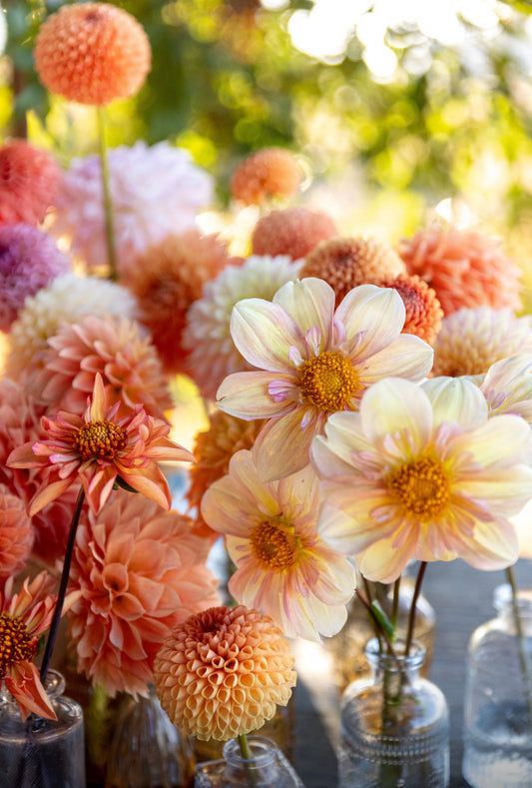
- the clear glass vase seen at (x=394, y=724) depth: 30.7in
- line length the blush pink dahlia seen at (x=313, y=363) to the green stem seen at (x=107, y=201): 14.2in
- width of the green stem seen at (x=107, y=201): 0.2in
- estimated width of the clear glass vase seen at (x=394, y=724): 2.8in
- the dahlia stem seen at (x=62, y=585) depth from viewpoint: 25.5in
